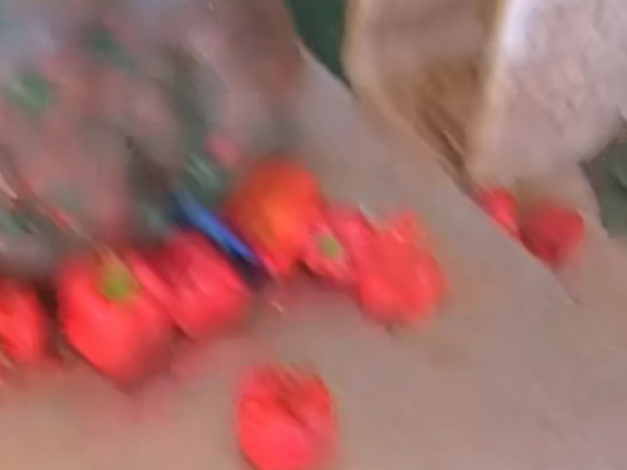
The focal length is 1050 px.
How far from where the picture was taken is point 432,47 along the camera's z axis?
1.785 meters

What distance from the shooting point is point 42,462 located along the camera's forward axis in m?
0.859

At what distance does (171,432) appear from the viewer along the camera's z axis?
2.901 ft

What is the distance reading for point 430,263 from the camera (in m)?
0.993

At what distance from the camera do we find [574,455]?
0.919 m

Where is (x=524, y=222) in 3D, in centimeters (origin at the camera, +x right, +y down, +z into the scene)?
(31.5, -2.0, 157.1)

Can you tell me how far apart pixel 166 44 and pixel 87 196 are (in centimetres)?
14.1

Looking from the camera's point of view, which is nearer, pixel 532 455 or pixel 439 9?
pixel 532 455

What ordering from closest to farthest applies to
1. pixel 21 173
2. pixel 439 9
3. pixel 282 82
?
pixel 21 173, pixel 282 82, pixel 439 9

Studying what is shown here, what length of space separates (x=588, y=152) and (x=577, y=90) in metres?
0.158

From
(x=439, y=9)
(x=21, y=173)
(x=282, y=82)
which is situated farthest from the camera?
(x=439, y=9)

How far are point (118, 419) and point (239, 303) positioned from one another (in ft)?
0.474

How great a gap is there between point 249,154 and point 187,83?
0.355 ft

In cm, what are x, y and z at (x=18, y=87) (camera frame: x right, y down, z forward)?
(-24.2, -12.1, 85.8)

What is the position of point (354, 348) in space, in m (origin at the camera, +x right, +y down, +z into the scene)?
(0.038, 0.103, 0.960)

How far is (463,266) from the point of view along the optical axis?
39.17 inches

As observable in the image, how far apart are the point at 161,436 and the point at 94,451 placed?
5.6 cm

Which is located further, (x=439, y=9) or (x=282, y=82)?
(x=439, y=9)

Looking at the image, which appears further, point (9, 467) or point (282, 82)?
point (282, 82)

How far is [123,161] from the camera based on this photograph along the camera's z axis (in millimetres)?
852

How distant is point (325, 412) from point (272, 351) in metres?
0.100

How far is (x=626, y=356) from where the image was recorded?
987 millimetres

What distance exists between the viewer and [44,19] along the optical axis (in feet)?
2.827
